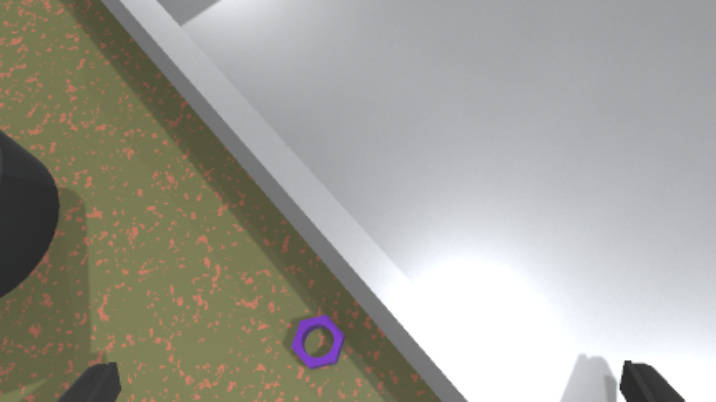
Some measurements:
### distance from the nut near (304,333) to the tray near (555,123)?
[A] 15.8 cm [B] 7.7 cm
[B] 7.7 cm

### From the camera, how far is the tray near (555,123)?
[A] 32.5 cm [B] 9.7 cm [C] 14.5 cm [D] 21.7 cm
[C] 14.5 cm

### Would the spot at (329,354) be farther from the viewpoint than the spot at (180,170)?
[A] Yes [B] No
[B] No

